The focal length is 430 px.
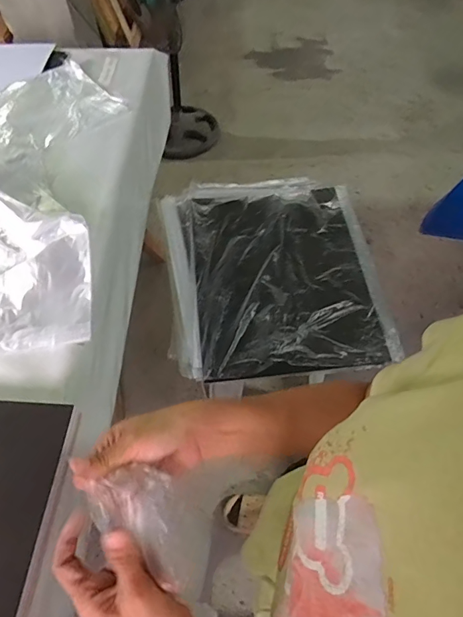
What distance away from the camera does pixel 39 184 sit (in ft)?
2.61

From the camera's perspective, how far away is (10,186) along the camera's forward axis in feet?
2.55

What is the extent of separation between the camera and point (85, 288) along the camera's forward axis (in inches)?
26.70

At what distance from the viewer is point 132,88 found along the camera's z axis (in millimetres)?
1063

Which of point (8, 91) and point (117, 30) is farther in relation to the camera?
point (117, 30)

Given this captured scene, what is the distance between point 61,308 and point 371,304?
619 millimetres

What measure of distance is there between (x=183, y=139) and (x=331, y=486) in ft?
6.41

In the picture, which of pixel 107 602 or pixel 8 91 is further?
pixel 8 91

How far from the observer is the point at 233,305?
0.92 metres

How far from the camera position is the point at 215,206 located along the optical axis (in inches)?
42.02

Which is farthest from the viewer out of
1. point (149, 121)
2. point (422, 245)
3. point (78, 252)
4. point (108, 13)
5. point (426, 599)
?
point (108, 13)

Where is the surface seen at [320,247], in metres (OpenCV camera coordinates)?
(0.209, -0.144, 1.014)

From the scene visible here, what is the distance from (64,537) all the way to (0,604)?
273mm

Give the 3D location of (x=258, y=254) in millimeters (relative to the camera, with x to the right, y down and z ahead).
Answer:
(62, -124, 995)

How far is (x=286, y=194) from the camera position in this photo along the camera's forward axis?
1.10m

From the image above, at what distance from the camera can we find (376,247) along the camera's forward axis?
1776 mm

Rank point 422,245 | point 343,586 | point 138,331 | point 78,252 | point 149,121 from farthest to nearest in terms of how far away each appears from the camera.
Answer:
point 422,245, point 138,331, point 149,121, point 78,252, point 343,586

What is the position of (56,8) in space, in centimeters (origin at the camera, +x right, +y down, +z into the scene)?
(-57.0, -97.3, 140.8)

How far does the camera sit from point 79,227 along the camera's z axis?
0.72 m

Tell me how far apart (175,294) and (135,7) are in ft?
3.99

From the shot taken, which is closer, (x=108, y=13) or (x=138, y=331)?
(x=138, y=331)

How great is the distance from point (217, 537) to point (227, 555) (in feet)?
0.18

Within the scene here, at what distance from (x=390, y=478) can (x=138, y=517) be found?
7.36 inches
